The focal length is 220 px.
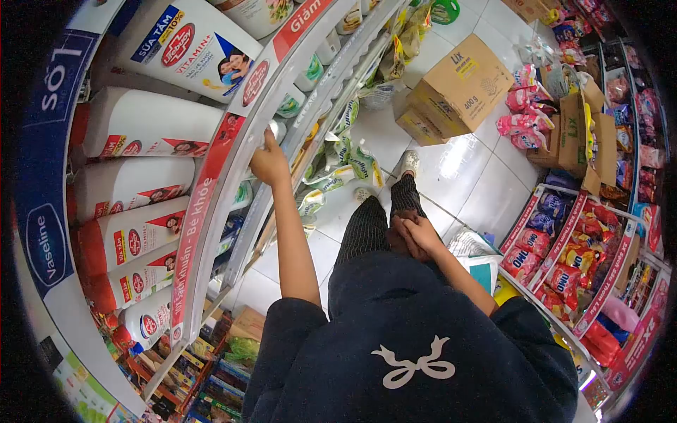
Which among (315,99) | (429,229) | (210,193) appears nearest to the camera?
(210,193)

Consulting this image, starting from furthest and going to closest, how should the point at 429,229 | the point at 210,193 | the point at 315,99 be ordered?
the point at 315,99, the point at 429,229, the point at 210,193

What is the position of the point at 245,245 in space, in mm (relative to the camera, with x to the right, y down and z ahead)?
(-314, 101, 623)

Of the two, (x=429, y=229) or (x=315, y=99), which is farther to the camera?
(x=315, y=99)

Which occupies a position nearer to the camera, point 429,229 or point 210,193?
point 210,193

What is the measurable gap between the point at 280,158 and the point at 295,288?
0.215m

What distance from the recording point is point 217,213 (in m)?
0.314

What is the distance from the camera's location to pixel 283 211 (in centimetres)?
34.6

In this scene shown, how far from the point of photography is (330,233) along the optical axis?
1266mm

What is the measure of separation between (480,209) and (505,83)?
2.837 ft

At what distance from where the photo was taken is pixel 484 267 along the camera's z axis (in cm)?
103.5

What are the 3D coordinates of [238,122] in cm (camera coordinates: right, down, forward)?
(-14.7, -12.3, 25.4)

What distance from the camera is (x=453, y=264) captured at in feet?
1.311

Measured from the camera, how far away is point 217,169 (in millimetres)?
270

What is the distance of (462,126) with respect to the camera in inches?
25.37

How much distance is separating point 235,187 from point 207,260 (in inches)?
6.01

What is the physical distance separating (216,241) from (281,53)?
33.5cm

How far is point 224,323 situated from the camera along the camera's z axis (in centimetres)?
128.4

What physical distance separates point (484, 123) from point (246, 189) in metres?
1.413

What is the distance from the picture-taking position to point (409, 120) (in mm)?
935

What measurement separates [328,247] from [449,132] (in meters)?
0.890

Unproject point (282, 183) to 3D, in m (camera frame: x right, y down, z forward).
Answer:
(-0.105, -0.049, 0.347)
